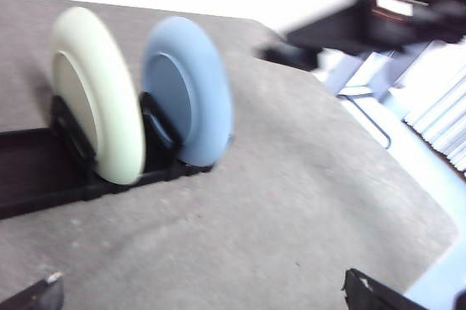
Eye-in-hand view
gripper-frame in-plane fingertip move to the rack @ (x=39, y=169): 20.8 cm left, then 7.1 cm down
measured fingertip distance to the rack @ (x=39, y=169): 41.7 cm
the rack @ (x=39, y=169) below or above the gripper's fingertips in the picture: above
